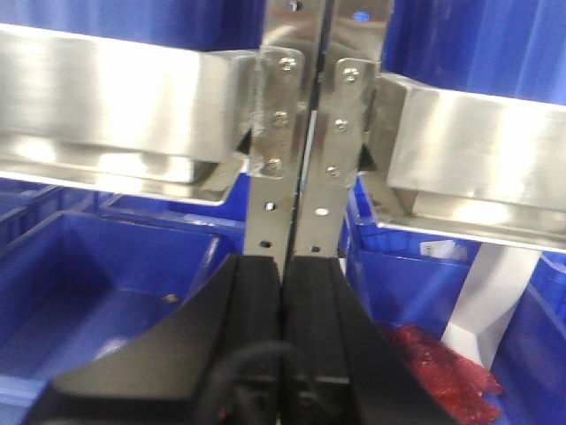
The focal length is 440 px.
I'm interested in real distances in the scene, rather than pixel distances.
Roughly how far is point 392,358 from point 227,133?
0.25 m

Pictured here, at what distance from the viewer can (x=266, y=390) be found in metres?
0.06

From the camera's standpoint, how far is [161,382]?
0.06 meters

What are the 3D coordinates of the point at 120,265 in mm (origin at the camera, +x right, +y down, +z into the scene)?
(-334, 157, 961)

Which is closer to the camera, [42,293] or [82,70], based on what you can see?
[82,70]

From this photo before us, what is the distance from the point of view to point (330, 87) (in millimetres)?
404

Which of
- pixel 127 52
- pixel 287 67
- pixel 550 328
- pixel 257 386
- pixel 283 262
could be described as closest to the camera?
pixel 257 386

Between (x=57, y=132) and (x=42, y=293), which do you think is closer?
(x=57, y=132)

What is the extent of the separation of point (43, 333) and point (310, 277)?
2.942 feet

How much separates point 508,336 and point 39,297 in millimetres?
1015

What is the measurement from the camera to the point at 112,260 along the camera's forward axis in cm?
95.9

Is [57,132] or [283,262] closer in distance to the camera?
[57,132]

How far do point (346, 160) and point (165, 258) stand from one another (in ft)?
2.06

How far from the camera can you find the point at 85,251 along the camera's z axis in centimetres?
95.8

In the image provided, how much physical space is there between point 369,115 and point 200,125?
0.18m

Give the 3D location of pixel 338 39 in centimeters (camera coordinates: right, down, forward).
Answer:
(5.9, -13.9, 39.3)

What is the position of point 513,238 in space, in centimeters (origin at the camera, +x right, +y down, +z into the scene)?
(18.1, 3.4, 32.9)

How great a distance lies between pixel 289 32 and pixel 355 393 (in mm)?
360

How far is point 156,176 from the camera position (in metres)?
0.32

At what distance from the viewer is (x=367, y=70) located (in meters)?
0.39

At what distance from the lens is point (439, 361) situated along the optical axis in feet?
3.05

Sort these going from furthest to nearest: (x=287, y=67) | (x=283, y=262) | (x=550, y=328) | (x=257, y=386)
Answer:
1. (x=550, y=328)
2. (x=283, y=262)
3. (x=287, y=67)
4. (x=257, y=386)

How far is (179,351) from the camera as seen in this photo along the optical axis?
0.236ft
